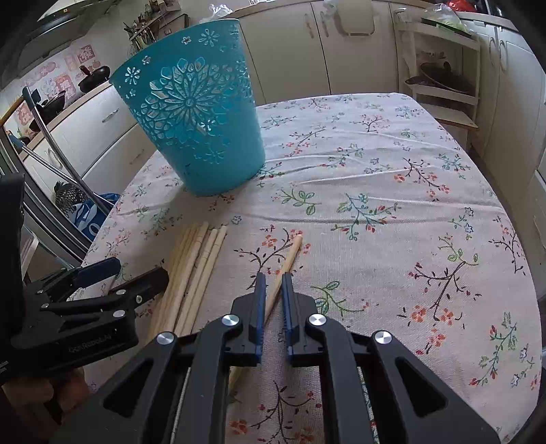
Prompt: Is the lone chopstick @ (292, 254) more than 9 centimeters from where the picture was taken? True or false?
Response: True

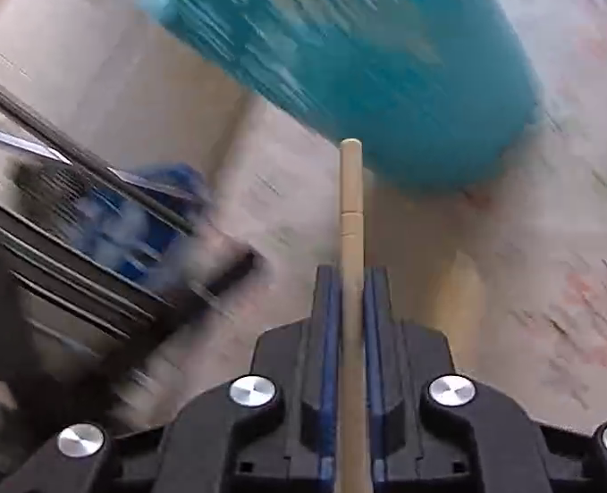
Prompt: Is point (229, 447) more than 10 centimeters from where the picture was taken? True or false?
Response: False

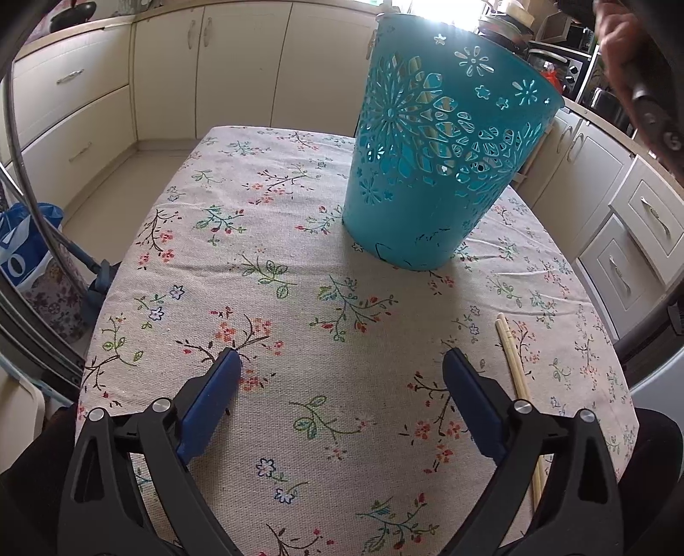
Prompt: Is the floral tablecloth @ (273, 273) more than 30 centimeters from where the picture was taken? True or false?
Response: False

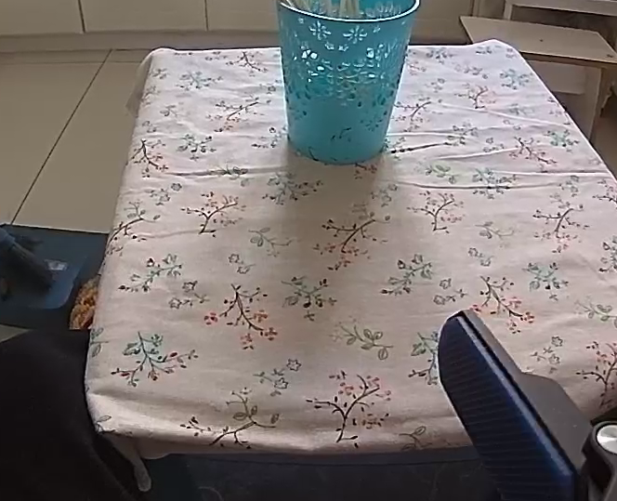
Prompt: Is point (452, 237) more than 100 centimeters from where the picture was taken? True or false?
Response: False

